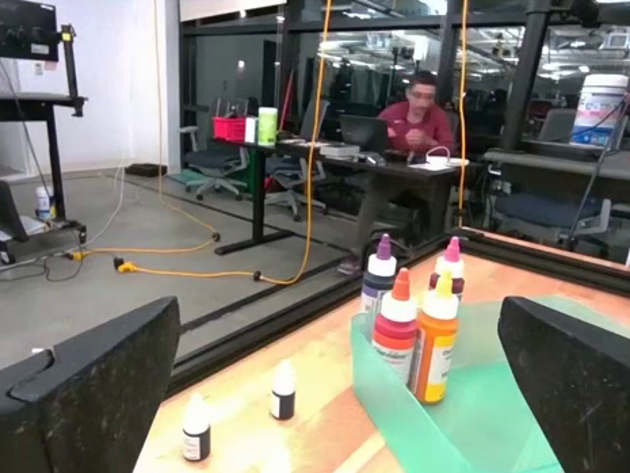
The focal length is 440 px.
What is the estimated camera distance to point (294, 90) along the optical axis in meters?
3.787

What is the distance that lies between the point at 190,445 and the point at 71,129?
4402 millimetres

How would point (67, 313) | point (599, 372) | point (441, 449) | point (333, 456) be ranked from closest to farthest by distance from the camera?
point (599, 372) → point (441, 449) → point (333, 456) → point (67, 313)

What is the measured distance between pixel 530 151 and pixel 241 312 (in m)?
1.523

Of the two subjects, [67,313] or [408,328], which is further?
[67,313]

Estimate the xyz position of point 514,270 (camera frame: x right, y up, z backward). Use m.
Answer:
(0.360, -0.061, -0.800)

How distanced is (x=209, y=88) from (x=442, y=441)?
14.842ft

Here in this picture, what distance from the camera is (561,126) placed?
2.269 m

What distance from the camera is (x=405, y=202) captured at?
2.462 metres

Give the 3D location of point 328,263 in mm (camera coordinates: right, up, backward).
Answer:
(83, -173, -2806)

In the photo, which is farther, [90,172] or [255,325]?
[90,172]

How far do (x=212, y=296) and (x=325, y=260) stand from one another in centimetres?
84.1

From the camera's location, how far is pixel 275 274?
8.519ft

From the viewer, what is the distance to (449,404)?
0.376 m

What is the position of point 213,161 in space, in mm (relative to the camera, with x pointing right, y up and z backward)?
(-831, 607, -3565)

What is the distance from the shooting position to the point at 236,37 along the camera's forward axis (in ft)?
13.329

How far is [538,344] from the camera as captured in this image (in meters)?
0.093

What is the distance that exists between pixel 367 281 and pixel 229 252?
2479 mm

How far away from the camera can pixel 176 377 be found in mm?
371

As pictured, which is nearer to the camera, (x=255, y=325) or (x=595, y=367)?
(x=595, y=367)

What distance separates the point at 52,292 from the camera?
2.139 metres

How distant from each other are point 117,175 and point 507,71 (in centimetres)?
365.1

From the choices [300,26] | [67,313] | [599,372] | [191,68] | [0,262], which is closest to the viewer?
[599,372]
